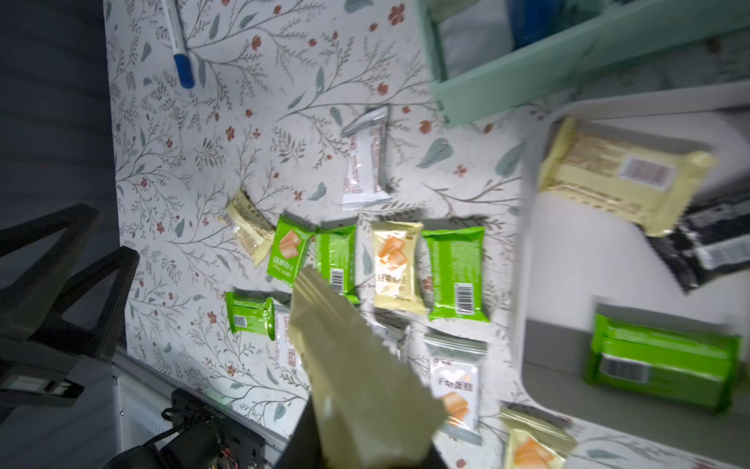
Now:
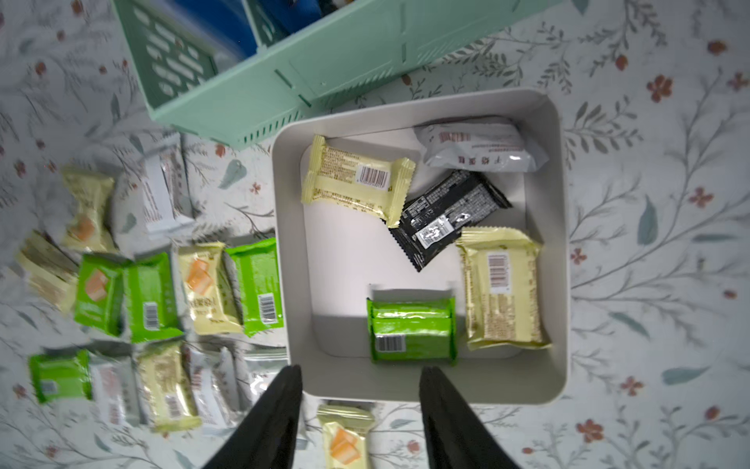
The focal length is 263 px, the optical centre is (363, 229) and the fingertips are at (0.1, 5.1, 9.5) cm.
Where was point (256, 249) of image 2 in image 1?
[456, 236]
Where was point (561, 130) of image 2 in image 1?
out of view
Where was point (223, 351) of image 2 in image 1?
[407, 330]
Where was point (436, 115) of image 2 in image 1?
out of view
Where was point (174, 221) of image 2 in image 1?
[373, 195]
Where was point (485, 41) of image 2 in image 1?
out of view
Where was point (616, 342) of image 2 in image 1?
out of view
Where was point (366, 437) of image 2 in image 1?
[566, 459]
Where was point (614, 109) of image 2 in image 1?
out of view
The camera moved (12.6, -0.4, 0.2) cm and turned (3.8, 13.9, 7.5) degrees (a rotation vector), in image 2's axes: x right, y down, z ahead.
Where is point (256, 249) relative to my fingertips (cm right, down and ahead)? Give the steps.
Same point in image 1: (456, 236)
Lens distortion: small
Without the rotation = (456, 236) rotated by (-3.8, -13.9, -7.5) degrees = (390, 245)
Parallax in x = 390 − 256 = 134 px
Pixels from centre = 390 − 363 = 27 px
Depth = (focal length × move right − pixels from centre × move ahead) ÷ parallax = (263 × 12.6 − 27 × 0.2) ÷ 134 = (3313.8 − 5.4) ÷ 134 = 3308.4 ÷ 134 = 24.7 cm
Right of the camera = (x − centre x) × depth ÷ focal length = (256 − 363) × 24.7 ÷ 263 = -10.0 cm
Down from the camera = (y − centre y) × depth ÷ focal length = (249 − 229) × 24.7 ÷ 263 = 1.9 cm
From the fingertips = (right, down, depth) − fingertips = (-10.0, 1.9, 24.7) − (0.1, 5.1, 9.5) = (-10.1, -3.2, 15.2) cm
Would closing now pinch that exact spot? no
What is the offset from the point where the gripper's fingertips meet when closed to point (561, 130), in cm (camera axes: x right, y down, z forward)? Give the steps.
Same point in image 1: out of view, so can't triangulate
Depth by eye ≈ 15.5 cm
Right of the camera ≈ 11.8 cm
Down from the camera ≈ -5.5 cm
From the fingertips = (right, down, depth) − fingertips = (11.8, -5.5, 15.5) − (0.1, 5.1, 9.5) = (11.7, -10.6, 6.0) cm
Would closing now pinch that exact spot? no
